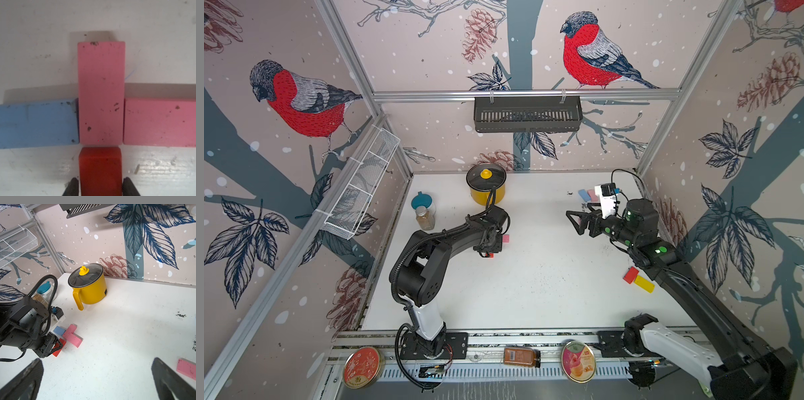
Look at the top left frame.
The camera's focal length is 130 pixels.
Operator: Please say distance from gripper finger tip until the flat red rectangular brick near x=100, y=163.
A. 0.9 centimeters
B. 2.0 centimeters
Robot: B
Operator: To aim at the flat pink rectangular brick near x=100, y=91, where should the TCP go, across and up or down?
A. right by 0.1 centimeters / down by 6.2 centimeters
B. right by 0.1 centimeters / up by 6.2 centimeters
Robot: B
Operator: How far do I need to slide sideways to line up with the light blue flat brick near x=33, y=124?
A. left by 4.4 centimeters
B. right by 4.4 centimeters
Robot: A
Operator: how far ahead of the gripper tips is the light blue flat brick near x=33, y=124 along its axis
Robot: 1.0 centimeters
Operator: What vertical offset, in the gripper frame, lies between the light blue flat brick near x=33, y=124 and the gripper's approach axis?
A. up by 4.2 centimeters
B. down by 4.2 centimeters
Robot: A
